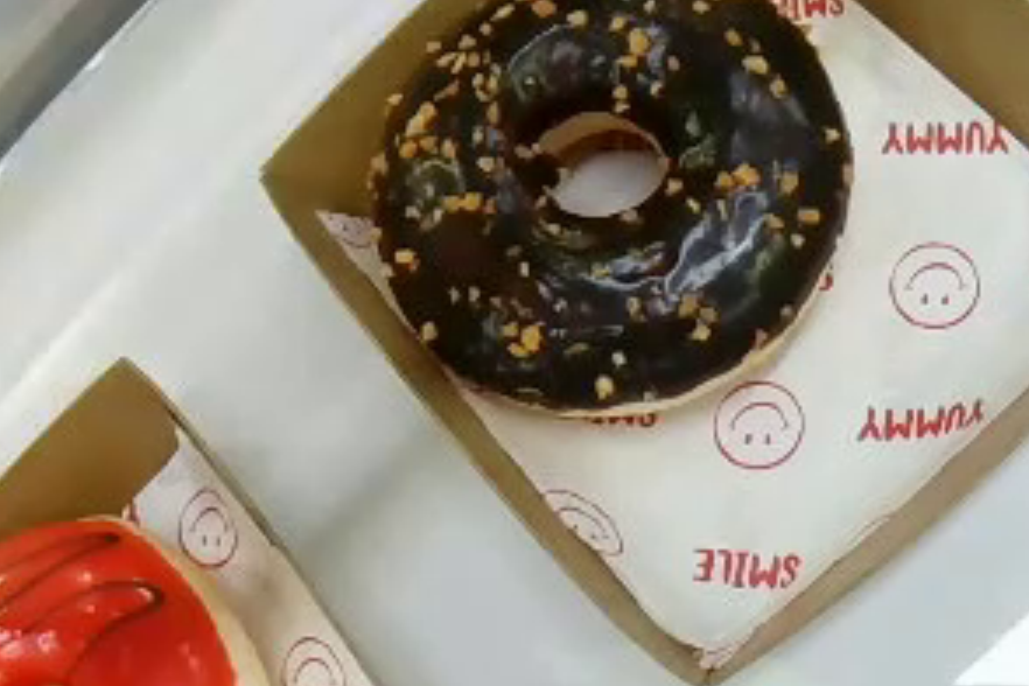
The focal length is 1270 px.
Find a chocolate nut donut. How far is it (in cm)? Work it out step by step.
Location: (558, 309)
Edges: (374, 220), (849, 152)
Span in pixels = √((849 − 374)² + (220 − 152)²) = 480 px
Actual span ≈ 9.0 cm
Distance from the camera = focal length × actual span ÷ span in pixels = 1270 × 9.0 ÷ 480 = 23.8 cm
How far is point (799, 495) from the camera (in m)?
0.237
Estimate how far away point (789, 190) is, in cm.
22.1
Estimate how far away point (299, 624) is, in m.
0.255
